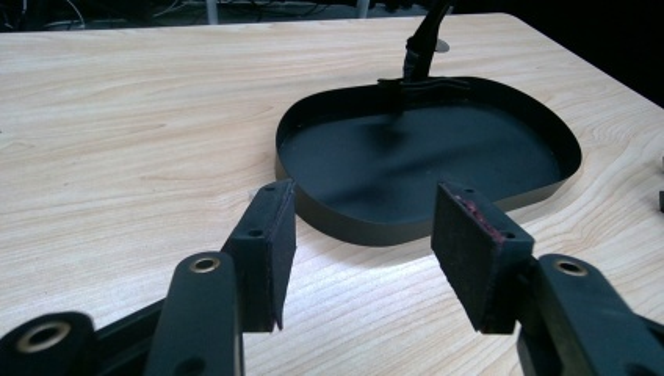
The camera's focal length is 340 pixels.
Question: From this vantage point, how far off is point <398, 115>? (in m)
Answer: 0.352 m

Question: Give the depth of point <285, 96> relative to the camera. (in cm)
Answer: 34.7 cm

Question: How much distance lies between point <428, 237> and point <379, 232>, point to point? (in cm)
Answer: 5.1 cm

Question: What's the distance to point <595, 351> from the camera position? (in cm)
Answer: 4.8 cm

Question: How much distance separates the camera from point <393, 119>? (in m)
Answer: 0.345 m

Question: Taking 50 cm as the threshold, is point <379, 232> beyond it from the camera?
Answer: no

